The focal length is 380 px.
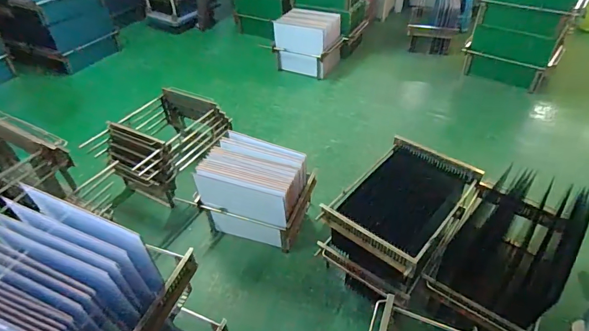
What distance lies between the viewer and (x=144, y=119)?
7.858 ft

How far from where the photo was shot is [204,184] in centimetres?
180.8

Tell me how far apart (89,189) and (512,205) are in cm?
183.4

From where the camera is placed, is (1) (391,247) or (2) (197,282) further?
(2) (197,282)

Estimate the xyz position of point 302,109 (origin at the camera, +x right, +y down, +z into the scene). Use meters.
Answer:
(0.061, -0.422, 2.845)

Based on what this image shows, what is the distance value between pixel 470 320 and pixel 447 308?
0.088 meters

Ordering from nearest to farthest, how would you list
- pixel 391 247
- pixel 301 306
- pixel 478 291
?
pixel 391 247 → pixel 478 291 → pixel 301 306

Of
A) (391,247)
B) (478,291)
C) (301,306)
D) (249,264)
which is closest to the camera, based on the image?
(391,247)

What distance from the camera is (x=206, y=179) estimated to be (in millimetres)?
1769

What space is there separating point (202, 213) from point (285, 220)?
0.546 m

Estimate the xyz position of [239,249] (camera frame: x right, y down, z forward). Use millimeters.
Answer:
(-292, 449, 2008)

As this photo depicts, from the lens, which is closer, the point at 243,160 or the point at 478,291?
the point at 478,291

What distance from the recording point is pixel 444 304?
1.503 m

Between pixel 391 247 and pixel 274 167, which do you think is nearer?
pixel 391 247

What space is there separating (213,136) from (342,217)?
1.173m

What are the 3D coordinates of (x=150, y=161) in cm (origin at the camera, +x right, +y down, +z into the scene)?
(-73.4, -2.1, 191.5)

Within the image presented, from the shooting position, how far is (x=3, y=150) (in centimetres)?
178.1

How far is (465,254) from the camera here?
157.7 centimetres

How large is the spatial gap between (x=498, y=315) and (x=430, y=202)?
52.9 cm

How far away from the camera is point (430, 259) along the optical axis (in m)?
1.624

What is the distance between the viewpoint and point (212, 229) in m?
2.042

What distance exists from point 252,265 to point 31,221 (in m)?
1.024

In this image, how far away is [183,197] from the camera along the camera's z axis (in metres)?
2.208
